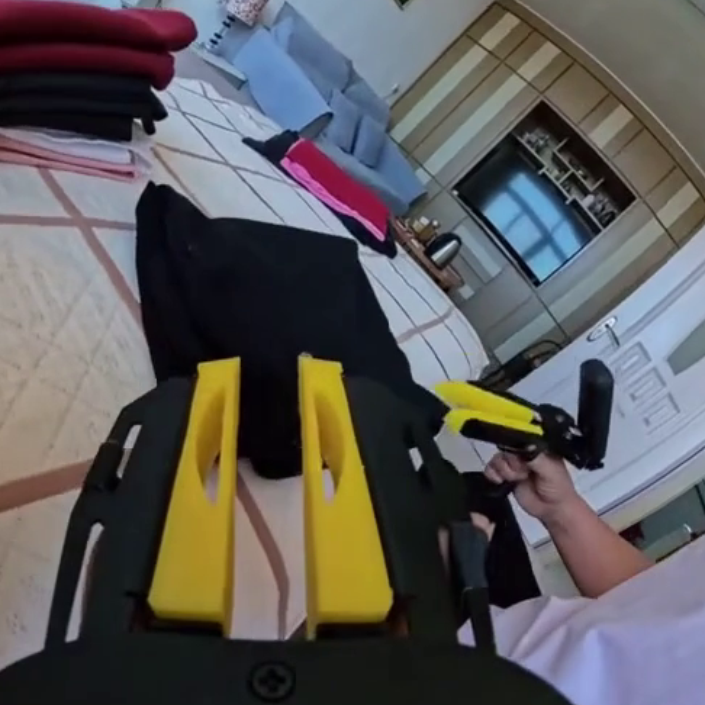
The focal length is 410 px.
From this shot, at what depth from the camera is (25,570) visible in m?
0.118

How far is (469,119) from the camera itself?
387.9cm

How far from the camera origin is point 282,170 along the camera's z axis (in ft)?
2.878

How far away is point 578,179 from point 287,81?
315.9cm

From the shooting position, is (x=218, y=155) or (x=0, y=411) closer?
(x=0, y=411)

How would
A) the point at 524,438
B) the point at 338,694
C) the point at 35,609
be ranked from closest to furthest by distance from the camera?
the point at 338,694 < the point at 35,609 < the point at 524,438

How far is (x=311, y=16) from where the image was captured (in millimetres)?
2394

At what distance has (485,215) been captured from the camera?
159.58 inches

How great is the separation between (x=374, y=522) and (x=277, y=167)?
3.063ft

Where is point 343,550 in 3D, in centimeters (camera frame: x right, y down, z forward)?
(-0.1, 3.6, 7.1)

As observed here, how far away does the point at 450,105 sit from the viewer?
3.900 meters

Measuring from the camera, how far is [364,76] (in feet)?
10.870

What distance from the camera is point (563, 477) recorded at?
40.8 cm

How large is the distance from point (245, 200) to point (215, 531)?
0.599 metres

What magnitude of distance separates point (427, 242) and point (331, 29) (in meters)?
1.837

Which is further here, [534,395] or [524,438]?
[534,395]

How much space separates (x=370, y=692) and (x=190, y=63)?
166.4 centimetres

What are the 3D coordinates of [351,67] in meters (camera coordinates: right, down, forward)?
(0.113, -2.376, 2.969)

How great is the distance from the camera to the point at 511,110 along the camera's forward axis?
3715mm

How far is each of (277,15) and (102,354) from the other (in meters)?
2.967

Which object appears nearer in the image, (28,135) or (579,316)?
(28,135)

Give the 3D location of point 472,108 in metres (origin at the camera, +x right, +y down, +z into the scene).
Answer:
(1.372, -2.532, 3.842)

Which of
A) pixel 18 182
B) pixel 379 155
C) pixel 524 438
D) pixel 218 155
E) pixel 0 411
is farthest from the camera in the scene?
pixel 379 155
